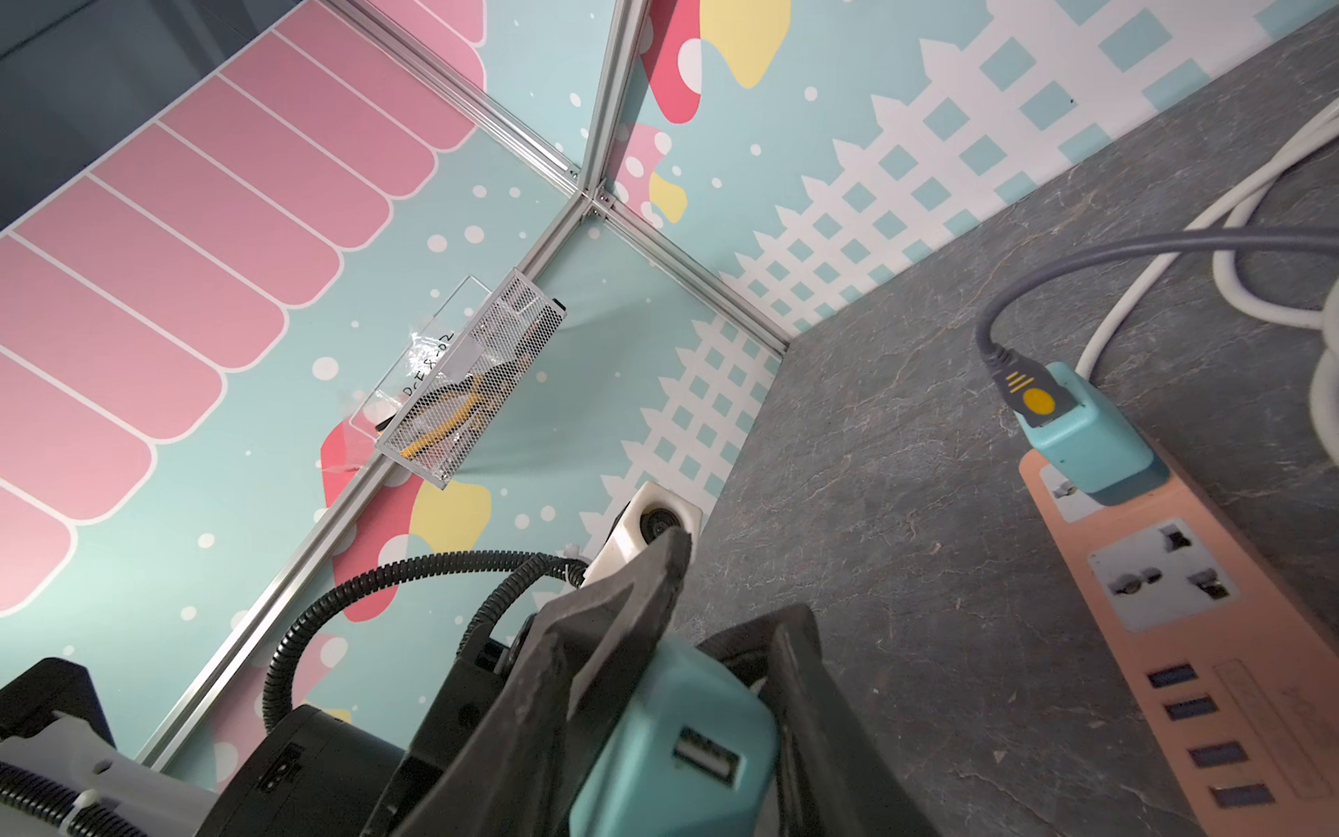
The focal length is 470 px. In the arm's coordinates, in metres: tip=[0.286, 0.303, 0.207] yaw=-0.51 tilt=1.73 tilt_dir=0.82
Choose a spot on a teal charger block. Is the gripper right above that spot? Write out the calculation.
Teal charger block: at (681, 748)
Where the gripper would land: (661, 672)
Gap right in the image ≈ 0.000 m
Gap up in the image ≈ -0.015 m
Image right, in the arm's axes = (cos(yaw), sin(yaw)) = (cos(-0.51), sin(-0.51)) = (0.873, -0.488)
Image up, in the arm's axes = (-sin(yaw), cos(yaw)) = (0.488, 0.873)
Move = gap right · image right + gap up · image up = 0.000 · (0.873, -0.488) + (-0.015) · (0.488, 0.873) = (-0.007, -0.013) m
Target = tip + move = (0.286, 0.303) + (-0.007, -0.013) = (0.279, 0.290) m
Length of the move = √((-0.007)² + (-0.013)²) = 0.015 m
Lined up (within 0.02 m)? 0.015 < 0.02, so yes
